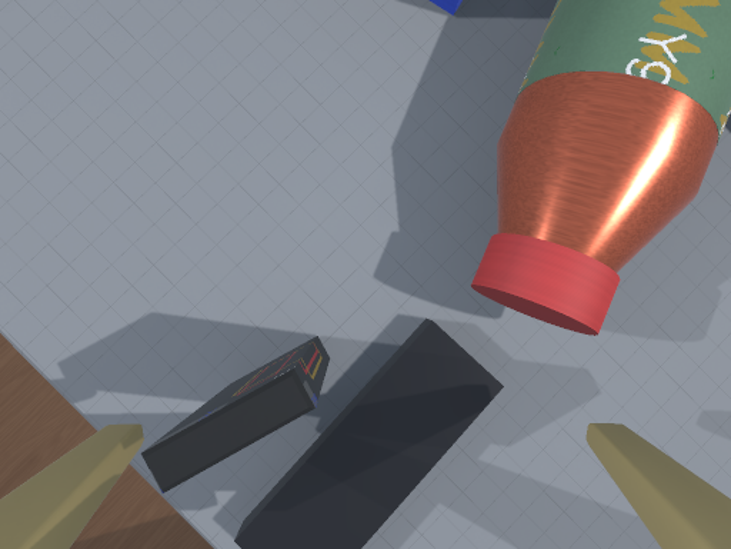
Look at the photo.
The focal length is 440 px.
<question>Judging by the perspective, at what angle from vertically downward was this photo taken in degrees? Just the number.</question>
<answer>3</answer>
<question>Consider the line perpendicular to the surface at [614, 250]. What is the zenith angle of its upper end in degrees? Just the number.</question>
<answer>35</answer>
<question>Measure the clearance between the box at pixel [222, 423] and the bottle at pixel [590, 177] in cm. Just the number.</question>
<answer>4.0</answer>
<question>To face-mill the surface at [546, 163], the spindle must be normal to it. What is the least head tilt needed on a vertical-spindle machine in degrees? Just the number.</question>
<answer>51</answer>
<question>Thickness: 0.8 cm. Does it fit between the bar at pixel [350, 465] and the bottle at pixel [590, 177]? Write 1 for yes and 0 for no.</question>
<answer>1</answer>
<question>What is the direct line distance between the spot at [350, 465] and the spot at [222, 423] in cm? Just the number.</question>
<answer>5.4</answer>
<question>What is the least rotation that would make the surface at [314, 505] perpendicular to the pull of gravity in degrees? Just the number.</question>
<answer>0</answer>
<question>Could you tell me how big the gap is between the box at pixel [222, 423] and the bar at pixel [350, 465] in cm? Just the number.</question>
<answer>1.3</answer>
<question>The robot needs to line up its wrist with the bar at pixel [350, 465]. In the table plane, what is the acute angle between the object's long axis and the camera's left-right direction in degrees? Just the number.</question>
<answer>47</answer>
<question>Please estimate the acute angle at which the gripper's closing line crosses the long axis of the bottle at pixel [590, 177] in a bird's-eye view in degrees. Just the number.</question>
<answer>67</answer>
